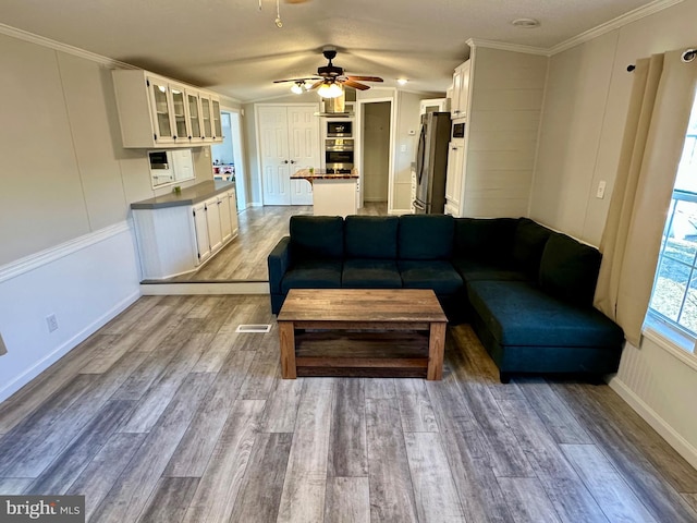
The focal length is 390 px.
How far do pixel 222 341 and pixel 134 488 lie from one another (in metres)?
1.45

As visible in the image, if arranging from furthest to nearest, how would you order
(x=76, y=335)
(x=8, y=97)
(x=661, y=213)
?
(x=76, y=335) > (x=8, y=97) > (x=661, y=213)

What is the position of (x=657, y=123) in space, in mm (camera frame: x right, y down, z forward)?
(1682, -751, 2127)

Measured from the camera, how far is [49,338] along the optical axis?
2.89 metres

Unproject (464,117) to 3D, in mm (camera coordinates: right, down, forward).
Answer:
(1158, -1440, 3896)

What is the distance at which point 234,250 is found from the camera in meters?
5.42

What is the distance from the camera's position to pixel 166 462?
1.99 meters

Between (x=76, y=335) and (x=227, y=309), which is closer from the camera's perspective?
(x=76, y=335)

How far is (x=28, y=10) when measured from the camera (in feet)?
7.61

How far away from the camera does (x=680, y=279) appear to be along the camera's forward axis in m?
2.25

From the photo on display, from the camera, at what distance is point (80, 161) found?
324 cm

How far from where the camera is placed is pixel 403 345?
300 cm

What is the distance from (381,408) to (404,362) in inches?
16.9

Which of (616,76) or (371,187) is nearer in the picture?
(616,76)

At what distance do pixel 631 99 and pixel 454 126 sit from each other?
6.94 ft

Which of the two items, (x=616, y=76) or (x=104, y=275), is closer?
(x=616, y=76)

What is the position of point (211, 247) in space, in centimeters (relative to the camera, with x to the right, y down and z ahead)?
(-175, -17, 501)

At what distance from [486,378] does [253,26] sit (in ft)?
10.8

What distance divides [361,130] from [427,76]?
95.3 inches

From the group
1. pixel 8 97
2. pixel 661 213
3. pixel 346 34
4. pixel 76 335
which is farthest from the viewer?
pixel 346 34

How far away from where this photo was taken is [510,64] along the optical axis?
3.66 meters

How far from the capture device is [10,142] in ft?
8.41

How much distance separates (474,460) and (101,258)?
11.2 ft
